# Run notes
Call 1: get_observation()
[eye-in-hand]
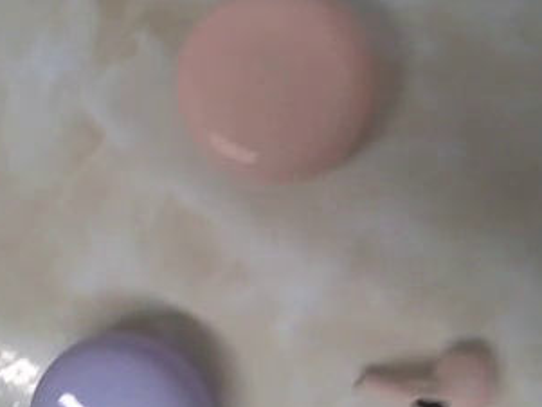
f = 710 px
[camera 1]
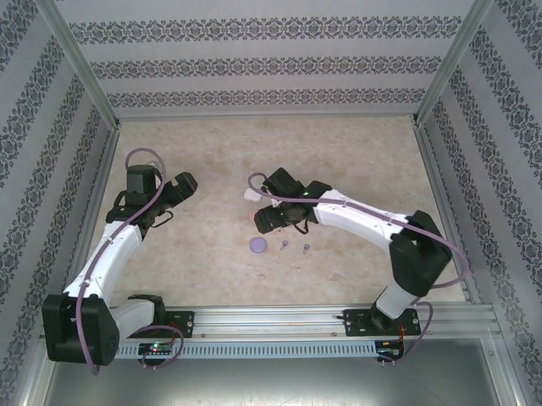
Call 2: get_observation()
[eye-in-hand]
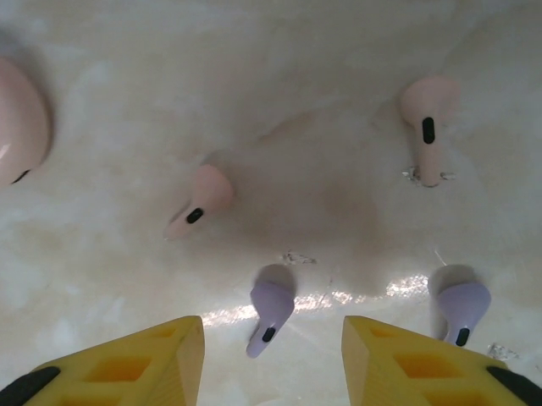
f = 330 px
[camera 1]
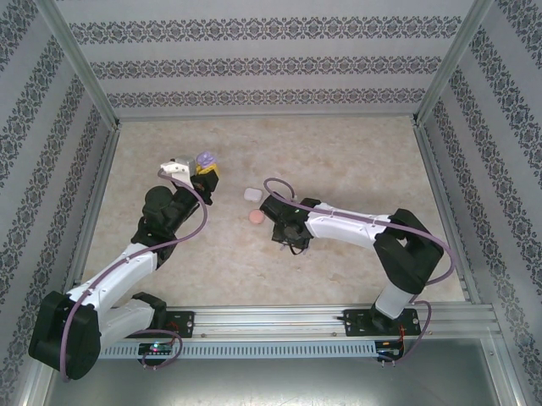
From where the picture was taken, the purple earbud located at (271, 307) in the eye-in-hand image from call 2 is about 4.7 in away.
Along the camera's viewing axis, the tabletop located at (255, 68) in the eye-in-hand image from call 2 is 4.3 in out.
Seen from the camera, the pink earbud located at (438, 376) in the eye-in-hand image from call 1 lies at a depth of 6.8 in.
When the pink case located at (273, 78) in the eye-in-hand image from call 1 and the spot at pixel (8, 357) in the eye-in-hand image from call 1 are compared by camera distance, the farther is the spot at pixel (8, 357) in the eye-in-hand image from call 1.
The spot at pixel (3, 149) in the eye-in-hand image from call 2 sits 4.3 in from the camera.
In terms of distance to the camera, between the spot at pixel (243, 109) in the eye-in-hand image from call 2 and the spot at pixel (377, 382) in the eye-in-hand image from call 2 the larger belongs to the spot at pixel (243, 109) in the eye-in-hand image from call 2.
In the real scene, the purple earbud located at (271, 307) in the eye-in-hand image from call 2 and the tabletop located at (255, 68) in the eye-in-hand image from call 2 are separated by 3.2 in, point to point.
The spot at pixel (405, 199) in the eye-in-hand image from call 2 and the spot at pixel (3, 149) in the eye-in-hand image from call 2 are 5.3 in apart.
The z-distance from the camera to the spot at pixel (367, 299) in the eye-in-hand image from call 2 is 4.8 in.
